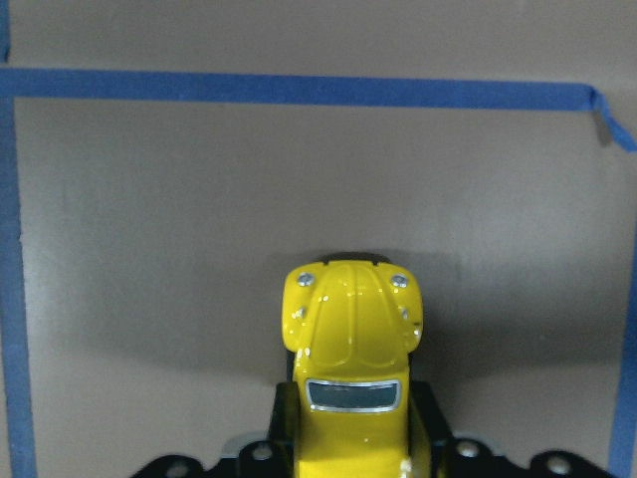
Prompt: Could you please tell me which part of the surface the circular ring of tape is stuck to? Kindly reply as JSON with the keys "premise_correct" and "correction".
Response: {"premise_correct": false, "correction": "The tape is not in a circular ring; it is laid in mostly straight strips along the top and sides of the view."}

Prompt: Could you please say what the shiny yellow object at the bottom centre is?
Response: A toy car

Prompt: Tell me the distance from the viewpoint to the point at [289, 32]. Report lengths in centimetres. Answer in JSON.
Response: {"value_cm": 16.7}

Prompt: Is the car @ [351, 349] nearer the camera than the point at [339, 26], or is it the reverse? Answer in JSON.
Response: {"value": "car @ [351, 349]"}

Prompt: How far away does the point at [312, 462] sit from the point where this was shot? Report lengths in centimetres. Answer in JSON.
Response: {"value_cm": 14.2}

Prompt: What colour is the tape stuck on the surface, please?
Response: Blue

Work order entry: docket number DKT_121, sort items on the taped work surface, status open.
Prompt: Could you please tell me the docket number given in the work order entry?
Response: DKT_121

